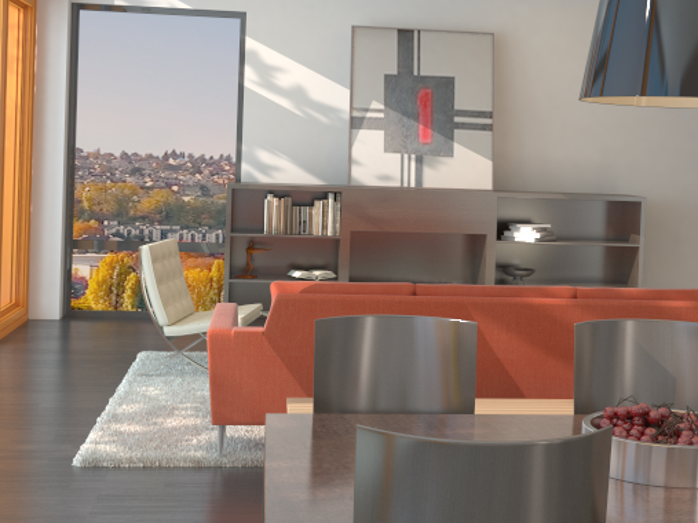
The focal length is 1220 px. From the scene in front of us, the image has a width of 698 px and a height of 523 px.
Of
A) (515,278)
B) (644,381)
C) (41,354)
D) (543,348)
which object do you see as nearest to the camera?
(644,381)

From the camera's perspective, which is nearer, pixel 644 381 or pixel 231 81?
pixel 644 381

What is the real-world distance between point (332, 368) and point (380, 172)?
6508 millimetres

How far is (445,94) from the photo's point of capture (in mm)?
10100

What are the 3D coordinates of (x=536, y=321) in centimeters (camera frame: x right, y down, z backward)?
(87, 28, -562)

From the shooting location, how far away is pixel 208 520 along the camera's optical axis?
16.0 ft

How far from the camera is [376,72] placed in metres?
10.1

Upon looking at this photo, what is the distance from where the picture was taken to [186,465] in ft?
18.6

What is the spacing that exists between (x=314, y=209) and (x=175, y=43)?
1.87m

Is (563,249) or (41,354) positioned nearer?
(41,354)

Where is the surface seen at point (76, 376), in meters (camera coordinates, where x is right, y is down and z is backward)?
(-1.67, 0.70, -7.76)

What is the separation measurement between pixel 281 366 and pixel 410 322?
2012mm

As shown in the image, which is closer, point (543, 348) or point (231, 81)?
point (543, 348)

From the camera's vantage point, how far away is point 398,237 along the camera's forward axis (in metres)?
9.75

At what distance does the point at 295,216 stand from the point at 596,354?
6.28 metres

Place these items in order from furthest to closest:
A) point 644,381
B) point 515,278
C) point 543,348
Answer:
1. point 515,278
2. point 543,348
3. point 644,381

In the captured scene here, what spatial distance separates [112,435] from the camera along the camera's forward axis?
6.10 metres

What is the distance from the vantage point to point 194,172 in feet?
33.9

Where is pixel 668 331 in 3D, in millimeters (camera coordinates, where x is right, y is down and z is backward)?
(985, 216, -3718)

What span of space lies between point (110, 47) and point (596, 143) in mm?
4188

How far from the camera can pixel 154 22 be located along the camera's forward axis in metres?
10.2

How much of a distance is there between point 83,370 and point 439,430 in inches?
198

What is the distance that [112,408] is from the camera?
6.73 meters
